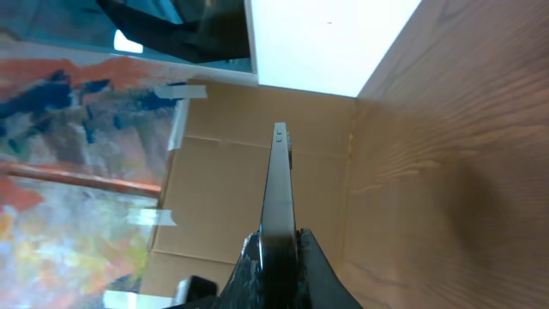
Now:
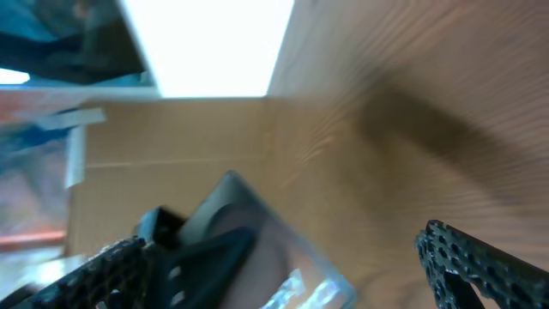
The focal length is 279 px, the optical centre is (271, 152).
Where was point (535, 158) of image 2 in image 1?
out of view
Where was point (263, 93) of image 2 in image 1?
[356, 94]
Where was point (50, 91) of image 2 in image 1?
[167, 64]
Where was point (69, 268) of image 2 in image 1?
[159, 218]
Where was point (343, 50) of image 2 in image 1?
[470, 78]
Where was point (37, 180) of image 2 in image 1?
[147, 139]
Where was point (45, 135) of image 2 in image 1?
[158, 102]
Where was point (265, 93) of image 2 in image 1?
[357, 95]
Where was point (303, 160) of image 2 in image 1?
[390, 174]
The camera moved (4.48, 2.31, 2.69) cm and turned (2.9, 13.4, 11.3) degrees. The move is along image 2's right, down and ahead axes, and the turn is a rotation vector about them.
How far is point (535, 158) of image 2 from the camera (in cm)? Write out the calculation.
Match in image 1: out of view, so can't triangulate
Depth ≈ 15.2 cm
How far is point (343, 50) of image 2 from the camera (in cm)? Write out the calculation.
Match in image 1: (470, 78)
Lens distortion: small
Corrected for the turn = (470, 78) rotated by (-2.9, -13.4, -11.3) degrees = (369, 74)
Disparity in x = 369 - 343 = 26 px
Pixels from centre = 369 - 271 = 98 px
Depth = (focal length * move right - pixels from centre * move ahead) / disparity = (279 * 4.48 - 98 * 2.69) / 26 = (1249.92 - 263.62) / 26 = 986.3 / 26 = 37.9 cm
